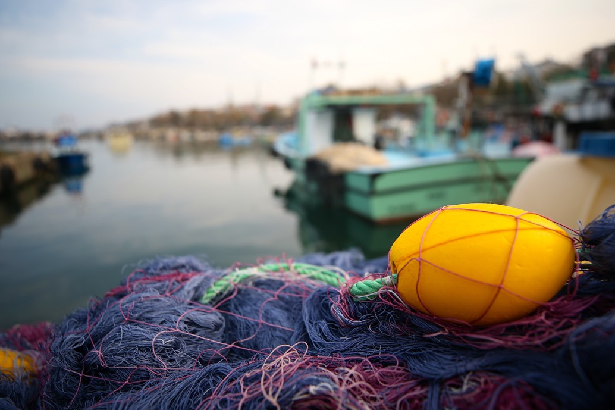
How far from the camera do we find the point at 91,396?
1.85 metres

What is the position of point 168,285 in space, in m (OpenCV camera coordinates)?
(-0.99, 0.57, 2.58)

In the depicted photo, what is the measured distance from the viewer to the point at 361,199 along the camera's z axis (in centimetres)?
848

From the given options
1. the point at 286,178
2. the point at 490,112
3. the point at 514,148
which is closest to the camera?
the point at 514,148

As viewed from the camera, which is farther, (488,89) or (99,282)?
(488,89)

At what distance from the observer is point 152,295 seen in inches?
90.6

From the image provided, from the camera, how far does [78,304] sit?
5.40m

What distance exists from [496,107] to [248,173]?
3703 cm

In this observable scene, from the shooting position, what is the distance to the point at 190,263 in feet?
10.1

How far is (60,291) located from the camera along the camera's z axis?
5.93 meters

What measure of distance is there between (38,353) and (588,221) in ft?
16.4

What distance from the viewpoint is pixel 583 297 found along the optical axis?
1.49 metres

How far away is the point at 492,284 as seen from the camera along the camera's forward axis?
4.68 feet

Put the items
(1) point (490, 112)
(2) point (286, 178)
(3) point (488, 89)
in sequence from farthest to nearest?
(1) point (490, 112), (2) point (286, 178), (3) point (488, 89)

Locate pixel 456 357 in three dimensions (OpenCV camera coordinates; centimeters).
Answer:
(62, 63, 149)

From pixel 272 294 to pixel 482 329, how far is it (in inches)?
60.8

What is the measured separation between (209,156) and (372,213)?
26557 mm

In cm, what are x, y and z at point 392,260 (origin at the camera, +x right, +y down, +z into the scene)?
(42, 28, 176)

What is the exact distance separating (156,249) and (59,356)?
242 inches

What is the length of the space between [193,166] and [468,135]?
18.7 metres

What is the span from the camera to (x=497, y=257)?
1.45 metres

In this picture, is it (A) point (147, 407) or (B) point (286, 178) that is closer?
(A) point (147, 407)

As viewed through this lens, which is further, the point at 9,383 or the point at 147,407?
the point at 9,383
